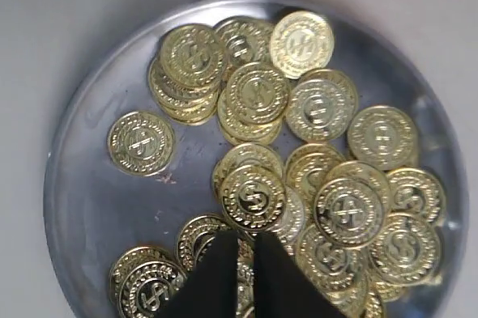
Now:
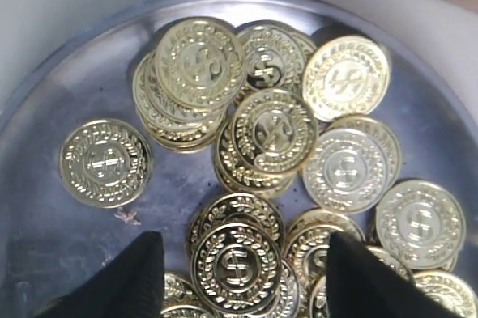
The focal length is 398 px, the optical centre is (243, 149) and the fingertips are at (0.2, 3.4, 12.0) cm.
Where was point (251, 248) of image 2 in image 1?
[261, 181]
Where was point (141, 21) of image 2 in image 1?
[144, 36]
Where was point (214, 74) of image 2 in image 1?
[205, 61]
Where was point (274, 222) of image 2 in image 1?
[273, 160]
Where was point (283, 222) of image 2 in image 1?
[281, 159]
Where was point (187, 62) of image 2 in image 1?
[184, 57]
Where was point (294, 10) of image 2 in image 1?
[252, 4]
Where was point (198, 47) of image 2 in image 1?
[189, 44]
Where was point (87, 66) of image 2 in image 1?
[114, 75]
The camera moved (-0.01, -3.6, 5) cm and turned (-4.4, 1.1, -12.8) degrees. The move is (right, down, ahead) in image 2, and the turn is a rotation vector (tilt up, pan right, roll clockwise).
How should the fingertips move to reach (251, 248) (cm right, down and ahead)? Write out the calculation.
In image 1: (261, 181)
Lens distortion: small
With the camera's turn undone = (261, 181) rotated by (4.4, -1.1, 12.8) degrees = (249, 153)
Shift in y = 153 − 248 = -95 px
Pixels from centre = 153 − 149 = 4 px
Depth = (focal length × move down − pixels from centre × move ahead) ÷ shift = (398 × (-3.6) − 4 × 5) ÷ (-95) = (-1432.8 − 20) ÷ (-95) = -1452.8 ÷ (-95) = 15.3 cm
Right of the camera = (x − centre x) × depth ÷ focal length = (251 − 243) × 15.3 ÷ 398 = 0.3 cm
Down from the camera = (y − centre y) × depth ÷ focal length = (248 − 149) × 15.3 ÷ 398 = 3.8 cm
Offset = (right, down, depth) − fingertips = (0.3, 3.8, 15.3) − (0.2, 3.4, 12.0) = (0.1, 0.4, 3.3) cm
Is that point where the fingertips would close? no
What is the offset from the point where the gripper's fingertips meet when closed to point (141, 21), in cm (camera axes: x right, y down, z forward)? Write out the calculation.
In image 1: (144, 36)
Lens distortion: small
With the camera's turn undone = (144, 36) rotated by (4.4, -1.1, 12.8) degrees = (165, -19)
Shift in y = -19 − 21 = -40 px
Pixels from centre = -19 − 149 = -168 px
Depth = (focal length × move down − pixels from centre × move ahead) ÷ shift = (398 × (-3.6) − (-168) × 5) ÷ (-40) = (-1432.8 − (-840)) ÷ (-40) = -592.8 ÷ (-40) = 14.8 cm
Right of the camera = (x − centre x) × depth ÷ focal length = (141 − 243) × 14.8 ÷ 398 = -3.8 cm
Down from the camera = (y − centre y) × depth ÷ focal length = (21 − 149) × 14.8 ÷ 398 = -4.8 cm
Offset = (right, down, depth) − fingertips = (-3.8, -4.8, 14.8) − (0.2, 3.4, 12.0) = (-4.0, -8.2, 2.8) cm
Is that point where the fingertips would close? no
